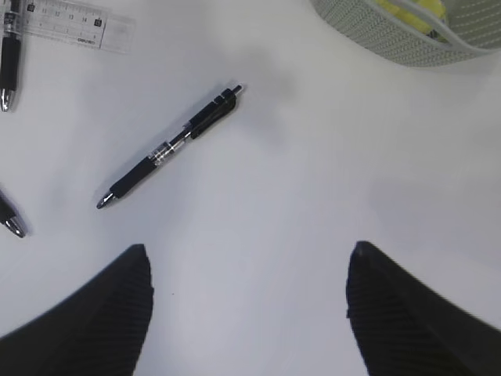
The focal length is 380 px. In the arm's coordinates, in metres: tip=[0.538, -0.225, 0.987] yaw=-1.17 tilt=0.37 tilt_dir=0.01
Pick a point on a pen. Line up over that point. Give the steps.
Pen: pixel (168, 146)
Where the gripper would land: (208, 183)
Offset right in the image ≈ -0.032 m
Offset up in the image ≈ 0.031 m
Image right, in the arm's axes = (cos(yaw), sin(yaw)) = (cos(-1.17), sin(-1.17)) = (0.390, -0.921)
Image up, in the arm's axes = (-sin(yaw), cos(yaw)) = (0.921, 0.390)
Move = offset right · image right + offset up · image up = -0.032 · (0.390, -0.921) + 0.031 · (0.921, 0.390) = (0.016, 0.042) m
New position = tip + move = (0.538, -0.225) + (0.016, 0.042) = (0.554, -0.183) m
Distance to move = √(0.016² + 0.042²) = 0.045 m
Lined up before the move (within 0.02 m)? 0.045 ≥ 0.02, so no
